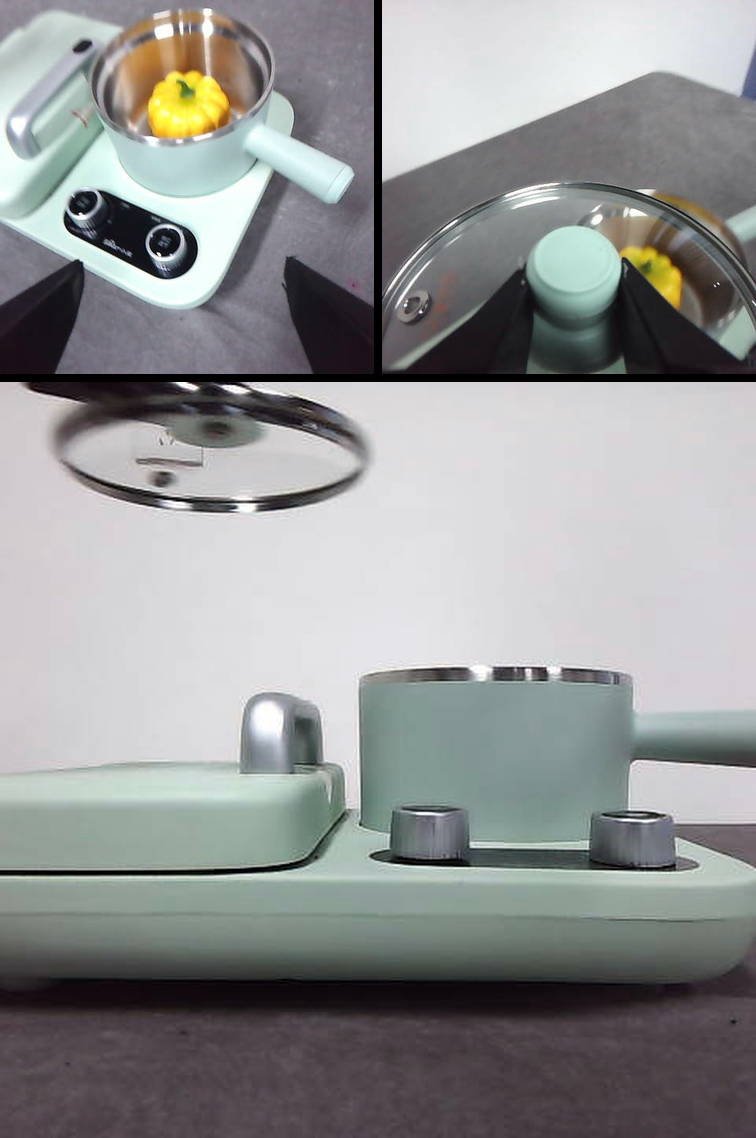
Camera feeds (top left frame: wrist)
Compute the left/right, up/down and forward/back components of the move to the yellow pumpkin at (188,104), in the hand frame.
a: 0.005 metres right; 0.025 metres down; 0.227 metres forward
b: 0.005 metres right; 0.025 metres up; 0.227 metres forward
b
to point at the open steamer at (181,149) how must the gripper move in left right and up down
0.002 metres left; 0.001 metres up.
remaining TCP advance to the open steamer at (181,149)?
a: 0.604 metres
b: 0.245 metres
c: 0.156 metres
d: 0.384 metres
c
